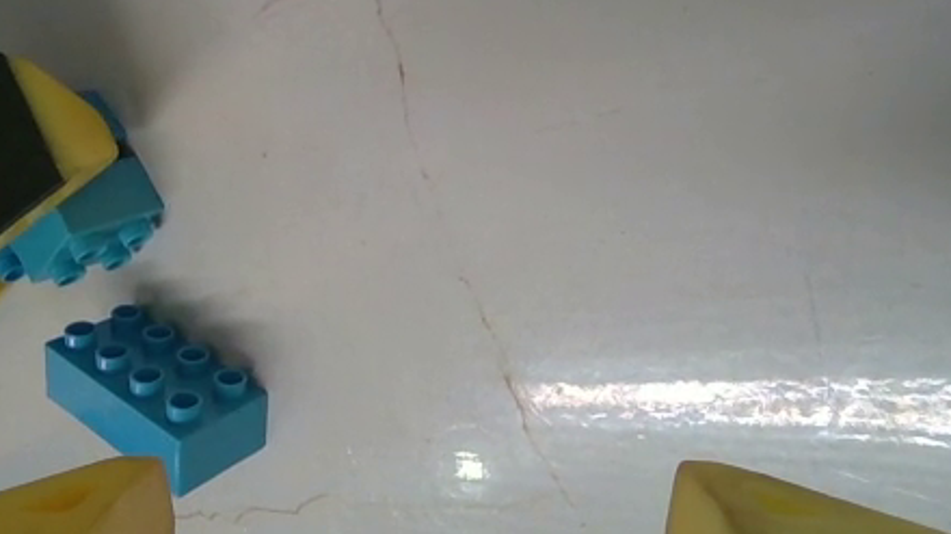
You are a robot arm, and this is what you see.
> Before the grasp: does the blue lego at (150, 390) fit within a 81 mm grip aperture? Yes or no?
yes
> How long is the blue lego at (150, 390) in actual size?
around 66 mm
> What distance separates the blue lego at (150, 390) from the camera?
around 232 mm
